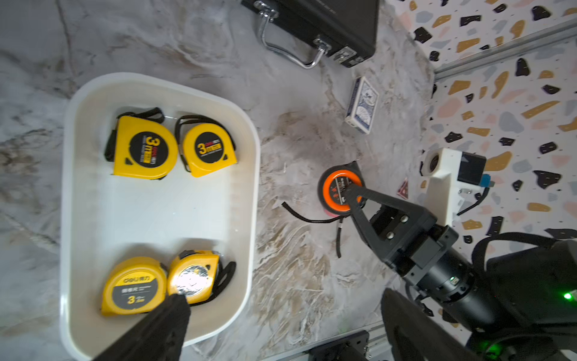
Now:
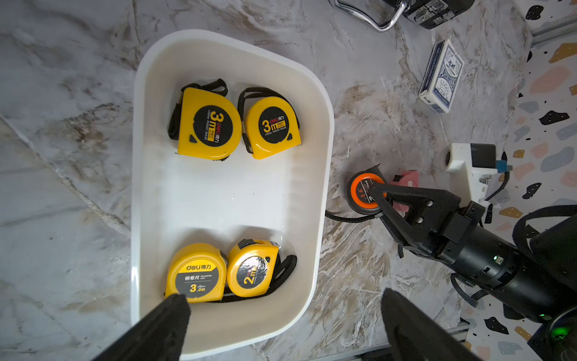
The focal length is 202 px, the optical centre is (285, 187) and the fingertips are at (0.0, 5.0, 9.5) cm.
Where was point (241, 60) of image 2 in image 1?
[174, 94]
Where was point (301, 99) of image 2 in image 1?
[233, 126]
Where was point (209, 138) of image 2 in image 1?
[145, 160]
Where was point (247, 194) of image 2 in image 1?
[188, 208]
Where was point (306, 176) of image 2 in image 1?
[242, 192]
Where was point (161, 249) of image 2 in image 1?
[97, 265]
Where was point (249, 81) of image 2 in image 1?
[185, 110]
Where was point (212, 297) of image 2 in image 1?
[151, 306]
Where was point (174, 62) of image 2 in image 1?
[106, 97]
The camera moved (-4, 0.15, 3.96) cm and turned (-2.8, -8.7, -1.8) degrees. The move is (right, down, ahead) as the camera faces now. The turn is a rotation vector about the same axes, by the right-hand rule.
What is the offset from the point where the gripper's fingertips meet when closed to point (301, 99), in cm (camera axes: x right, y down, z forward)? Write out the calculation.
In image 1: (233, 126)
Lens distortion: small
With the camera's turn undone = (233, 126) rotated by (2.8, 8.7, 1.8) degrees = (266, 116)
Disparity in x = 266 − 301 = -35 px
Pixels from centre = 266 − 285 = -19 px
Depth = (focal length × move right − pixels from centre × move ahead) ÷ disparity = (202 × (-4) − (-19) × 3.96) ÷ (-35) = (-808 − (-75.24)) ÷ (-35) = -732.76 ÷ (-35) = 20.9 cm
Right of the camera ≈ 1.7 cm
Down from the camera ≈ -8.5 cm
From the fingertips = (right, down, depth) − fingertips = (1.7, -8.5, 20.9) − (0.0, 5.0, 9.5) = (1.7, -13.5, 11.4) cm
Between the fingers? no
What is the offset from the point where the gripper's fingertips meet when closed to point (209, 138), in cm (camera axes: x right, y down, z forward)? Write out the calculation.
In image 1: (145, 160)
Lens distortion: small
With the camera's turn undone = (145, 160) rotated by (2.8, 8.7, 1.8) degrees = (186, 149)
Disparity in x = 186 − 209 = -23 px
Pixels from centre = 186 − 285 = -99 px
Depth = (focal length × move right − pixels from centre × move ahead) ÷ disparity = (202 × (-4) − (-99) × 3.96) ÷ (-23) = (-808 − (-392.04)) ÷ (-23) = -415.96 ÷ (-23) = 18.1 cm
Right of the camera ≈ -6.8 cm
Down from the camera ≈ -4.1 cm
From the fingertips = (right, down, depth) − fingertips = (-6.8, -4.1, 18.1) − (0.0, 5.0, 9.5) = (-6.8, -9.1, 8.6) cm
Between the fingers? no
